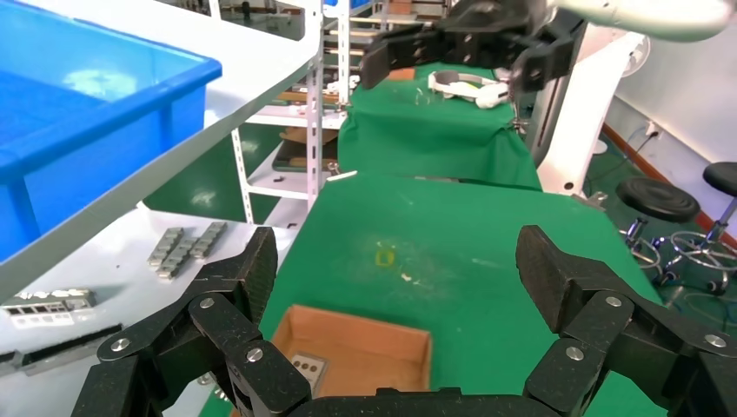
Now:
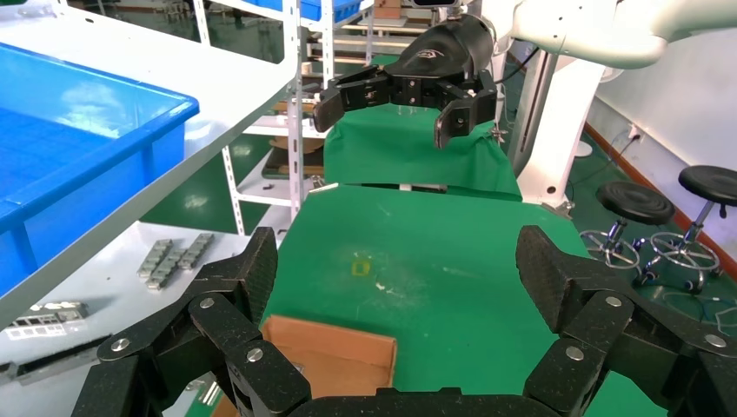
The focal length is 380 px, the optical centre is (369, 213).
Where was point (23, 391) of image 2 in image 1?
[28, 381]
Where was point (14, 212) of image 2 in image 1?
[11, 163]
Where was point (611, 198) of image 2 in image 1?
[632, 194]
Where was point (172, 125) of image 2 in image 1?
[193, 86]
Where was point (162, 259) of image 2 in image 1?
[174, 247]
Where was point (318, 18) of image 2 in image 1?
[334, 3]
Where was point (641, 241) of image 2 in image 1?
[661, 240]
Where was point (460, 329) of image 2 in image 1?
[495, 324]
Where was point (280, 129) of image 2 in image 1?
[293, 119]
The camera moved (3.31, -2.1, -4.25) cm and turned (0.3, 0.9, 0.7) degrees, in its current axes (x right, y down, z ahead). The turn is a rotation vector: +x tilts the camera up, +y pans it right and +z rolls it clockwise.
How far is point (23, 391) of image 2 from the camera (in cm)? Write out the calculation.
In image 1: (28, 381)
Lens distortion: small
Without the rotation = (28, 381) rotated by (-0.3, -0.9, -0.7) degrees = (18, 390)
Disparity in x = 18 - 23 = -5 px, too small to triangulate
Depth ≈ 58.4 cm
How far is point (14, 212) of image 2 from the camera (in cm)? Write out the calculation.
In image 1: (11, 163)
Lens distortion: small
Without the rotation = (11, 163) rotated by (-0.3, -0.9, -0.7) degrees = (-1, 169)
Disparity in y = 169 - 212 = -43 px
Pixels from centre = 169 - 213 = -44 px
Depth = (focal length · move down - pixels from centre · move ahead) / disparity = (380 · (-2.1) - (-44) · (-4.25)) / (-43) = (-798 - 187) / (-43) = -985 / (-43) = 22.9 cm
